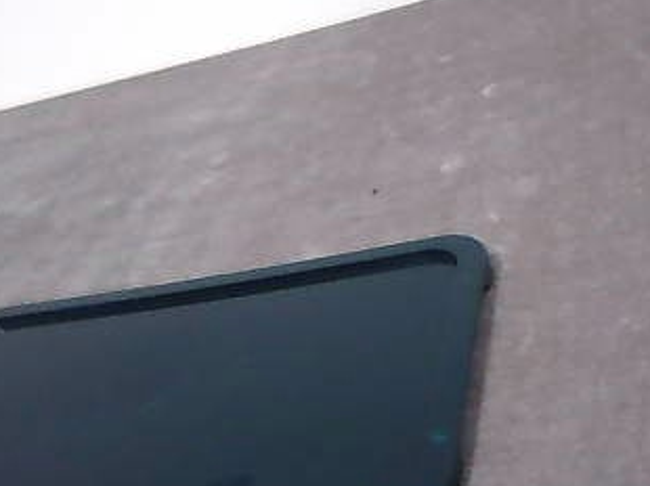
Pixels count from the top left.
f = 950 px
For point [562, 327] versus point [426, 151], closer to the camera is point [562, 327].
For point [449, 197] versus point [349, 118], closer to the camera is point [449, 197].
For point [619, 407] versus point [166, 384], closer to the camera is point [619, 407].
The distance of point [166, 384] from point [349, 118] is about 24.6cm.
In this image, the depth of point [76, 386] is roughly 39.9cm.
Point [76, 386] and point [562, 327] are 20.1cm apart.
distance from point [426, 151] to point [449, 197] is roughly 5.8cm
